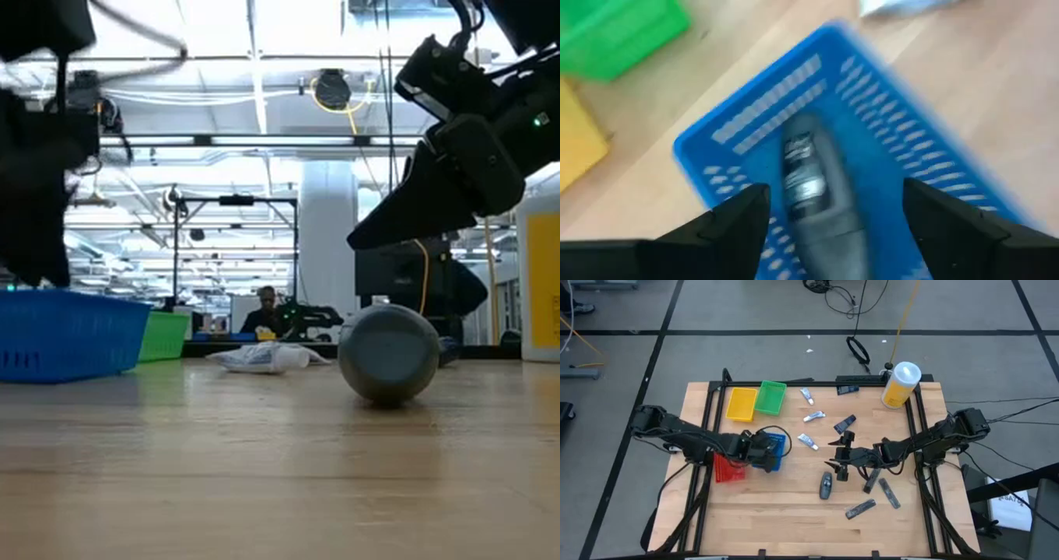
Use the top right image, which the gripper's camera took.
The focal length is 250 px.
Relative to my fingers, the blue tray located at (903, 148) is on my right.
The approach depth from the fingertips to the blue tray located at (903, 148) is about 50 millimeters.
